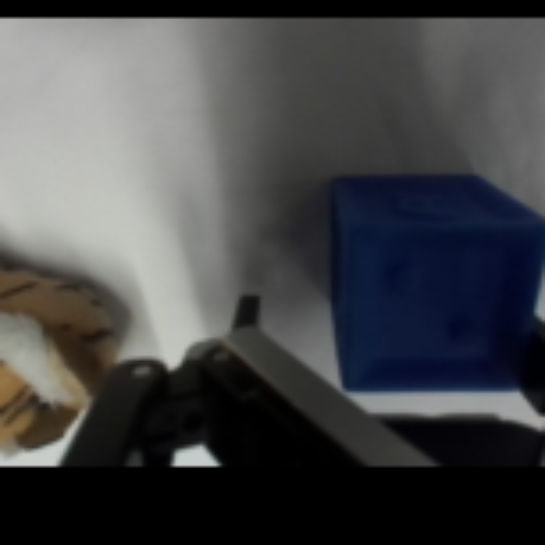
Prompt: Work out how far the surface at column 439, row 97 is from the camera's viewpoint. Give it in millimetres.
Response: The surface at column 439, row 97 appears at a camera distance of 139 millimetres.

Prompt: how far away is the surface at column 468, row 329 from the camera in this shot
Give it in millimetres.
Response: The estimated depth of the surface at column 468, row 329 from the camera is 120 millimetres.

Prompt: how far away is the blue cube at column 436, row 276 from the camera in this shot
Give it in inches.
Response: The camera is separated from the blue cube at column 436, row 276 by 4.4 inches.

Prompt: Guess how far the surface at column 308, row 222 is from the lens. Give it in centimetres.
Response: The camera sees the surface at column 308, row 222 at a depth of 15.8 centimetres.

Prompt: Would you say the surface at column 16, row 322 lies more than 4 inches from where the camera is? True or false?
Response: true

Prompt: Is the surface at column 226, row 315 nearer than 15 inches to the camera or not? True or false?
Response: true

